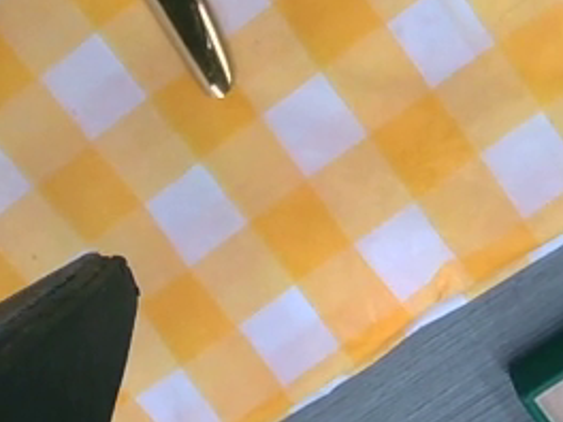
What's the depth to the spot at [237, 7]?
26.8 centimeters.
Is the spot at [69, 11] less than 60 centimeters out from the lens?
Yes.
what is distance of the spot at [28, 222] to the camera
29.2 centimeters.
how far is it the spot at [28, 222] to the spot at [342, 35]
12.2 centimeters.
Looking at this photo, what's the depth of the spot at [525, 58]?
26.1 centimeters.
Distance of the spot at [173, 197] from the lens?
28.4 centimeters.
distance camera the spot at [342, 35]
26.5 centimeters.
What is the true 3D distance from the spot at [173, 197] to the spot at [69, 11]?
6.7 centimeters.
